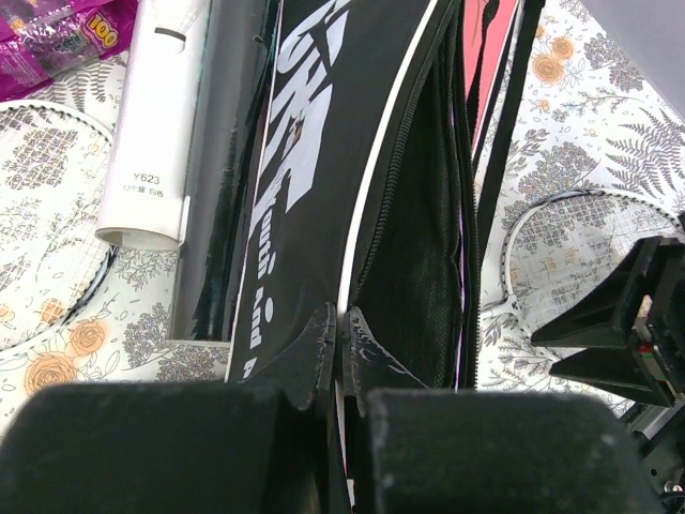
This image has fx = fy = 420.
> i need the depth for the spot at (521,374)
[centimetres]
40.6 centimetres
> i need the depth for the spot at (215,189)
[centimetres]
34.3 centimetres
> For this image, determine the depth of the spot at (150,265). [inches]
14.8 inches
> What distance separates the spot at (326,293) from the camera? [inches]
5.9 inches
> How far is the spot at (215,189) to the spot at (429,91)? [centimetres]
20.5 centimetres
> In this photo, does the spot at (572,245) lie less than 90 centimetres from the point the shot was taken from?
Yes
